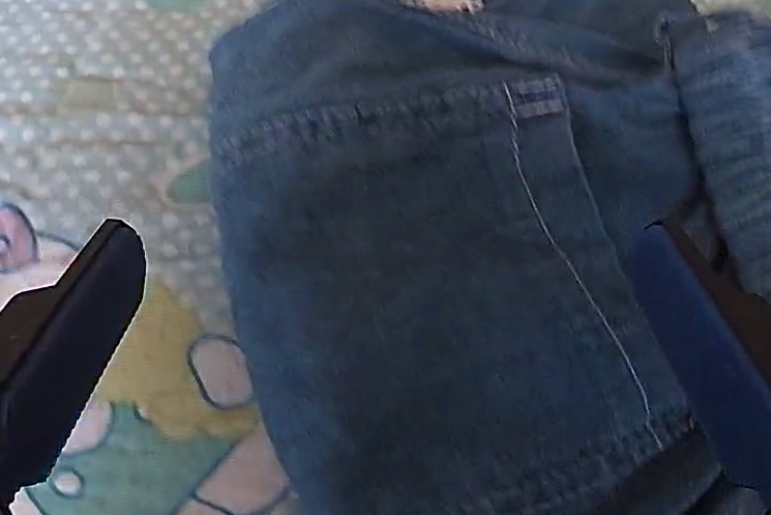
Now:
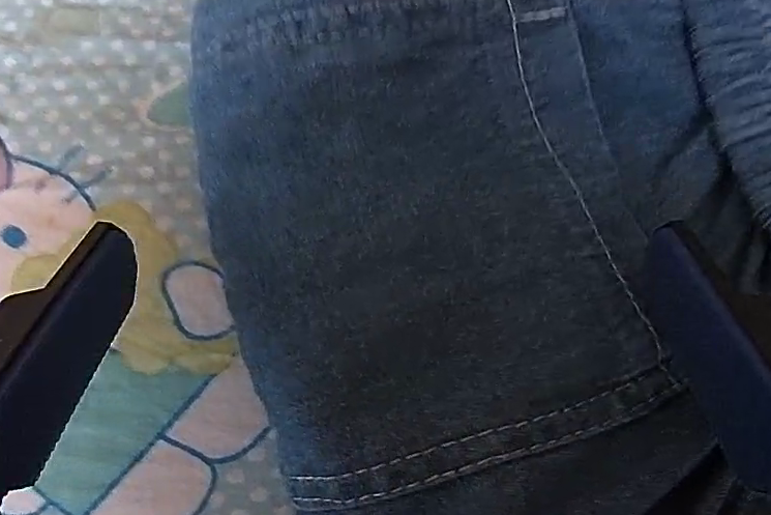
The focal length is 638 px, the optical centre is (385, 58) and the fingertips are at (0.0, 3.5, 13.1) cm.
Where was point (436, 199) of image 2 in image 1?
[440, 287]
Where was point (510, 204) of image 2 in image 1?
[509, 286]
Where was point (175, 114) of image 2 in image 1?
[194, 192]
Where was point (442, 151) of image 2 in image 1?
[446, 239]
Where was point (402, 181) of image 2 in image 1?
[408, 273]
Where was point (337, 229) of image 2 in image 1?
[351, 318]
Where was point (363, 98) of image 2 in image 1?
[374, 194]
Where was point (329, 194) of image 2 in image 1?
[342, 287]
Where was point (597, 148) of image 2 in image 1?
[593, 229]
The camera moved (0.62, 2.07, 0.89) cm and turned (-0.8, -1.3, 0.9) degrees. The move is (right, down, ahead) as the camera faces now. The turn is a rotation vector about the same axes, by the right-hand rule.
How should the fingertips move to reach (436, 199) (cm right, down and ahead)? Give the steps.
Same point in image 1: (440, 287)
Lens distortion: too large to triangulate
Estimated depth ≈ 12.1 cm
Right of the camera = (x - centre x) · depth / focal length = (436 - 385) · 12.1 / 638 = 1.0 cm
Down from the camera = (y - centre y) · depth / focal length = (199 - 58) · 12.1 / 638 = 2.7 cm
Offset = (right, down, depth) - fingertips = (1.0, 2.7, 12.1) - (0.0, 3.5, 13.1) = (1.0, -0.8, -1.0) cm
Between the fingers? yes
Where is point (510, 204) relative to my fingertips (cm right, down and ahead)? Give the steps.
Same point in image 1: (509, 286)
Lens distortion: too large to triangulate
Estimated depth ≈ 12.2 cm
Right of the camera ≈ 2.5 cm
Down from the camera ≈ 2.9 cm
Offset = (right, down, depth) - fingertips = (2.5, 2.9, 12.2) - (0.0, 3.5, 13.1) = (2.5, -0.6, -0.9) cm
Between the fingers? maybe
